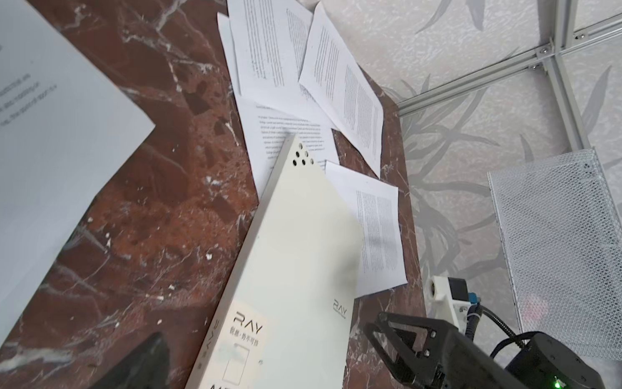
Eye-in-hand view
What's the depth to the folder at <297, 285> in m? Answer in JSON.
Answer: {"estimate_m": 0.337}
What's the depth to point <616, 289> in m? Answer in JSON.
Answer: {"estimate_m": 0.545}
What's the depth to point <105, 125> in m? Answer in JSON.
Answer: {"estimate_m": 0.217}
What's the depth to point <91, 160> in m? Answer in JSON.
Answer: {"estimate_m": 0.206}
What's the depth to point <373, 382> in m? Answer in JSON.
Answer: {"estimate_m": 0.466}
